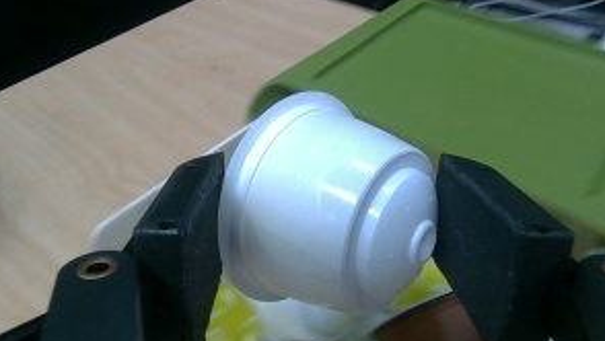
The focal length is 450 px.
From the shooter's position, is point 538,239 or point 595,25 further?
point 595,25

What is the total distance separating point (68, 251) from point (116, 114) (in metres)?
0.15

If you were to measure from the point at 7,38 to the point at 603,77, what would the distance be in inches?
34.19

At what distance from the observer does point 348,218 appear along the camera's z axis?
8.0 centimetres

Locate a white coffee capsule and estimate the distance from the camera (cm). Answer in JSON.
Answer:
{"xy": [328, 210], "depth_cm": 8.2}

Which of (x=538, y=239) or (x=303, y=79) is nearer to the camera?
(x=538, y=239)

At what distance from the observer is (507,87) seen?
202mm

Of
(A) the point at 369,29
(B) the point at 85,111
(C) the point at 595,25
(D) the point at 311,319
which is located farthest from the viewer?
(C) the point at 595,25

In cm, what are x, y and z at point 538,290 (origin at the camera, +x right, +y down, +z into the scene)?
(3.7, 1.9, 7.2)

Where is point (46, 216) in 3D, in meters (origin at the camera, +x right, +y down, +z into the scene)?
(-0.181, 0.033, 0.309)

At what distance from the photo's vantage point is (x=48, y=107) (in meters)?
0.41

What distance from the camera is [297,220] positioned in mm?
84

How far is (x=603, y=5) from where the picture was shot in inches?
77.67

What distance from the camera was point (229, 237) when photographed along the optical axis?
0.09 meters

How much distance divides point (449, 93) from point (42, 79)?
41.5 cm

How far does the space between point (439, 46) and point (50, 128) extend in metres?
0.33

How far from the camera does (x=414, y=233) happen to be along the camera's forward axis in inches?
3.50

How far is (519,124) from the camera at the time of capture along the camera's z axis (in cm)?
18.2
